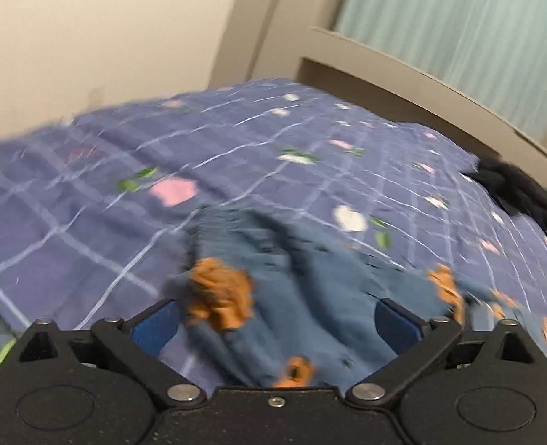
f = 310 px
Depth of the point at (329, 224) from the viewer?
0.333 m
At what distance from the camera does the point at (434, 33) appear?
1.712 m
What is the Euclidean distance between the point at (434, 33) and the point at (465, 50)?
0.253 m
